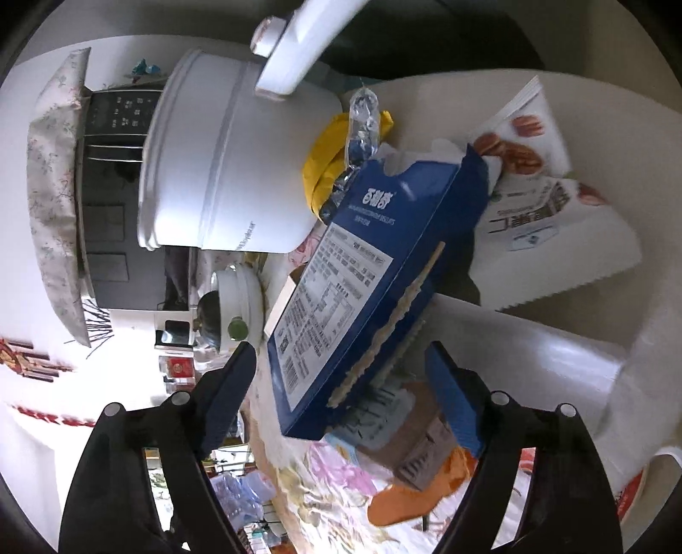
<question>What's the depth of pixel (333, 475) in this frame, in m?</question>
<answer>0.229 meters</answer>
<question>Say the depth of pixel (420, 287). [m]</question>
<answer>0.104 meters</answer>
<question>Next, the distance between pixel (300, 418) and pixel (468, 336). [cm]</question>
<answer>9.4 centimeters</answer>
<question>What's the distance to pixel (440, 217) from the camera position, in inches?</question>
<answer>3.9 inches</answer>
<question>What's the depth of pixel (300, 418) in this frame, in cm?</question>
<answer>11.5 centimeters</answer>
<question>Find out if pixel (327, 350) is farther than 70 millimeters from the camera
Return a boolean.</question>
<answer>true</answer>
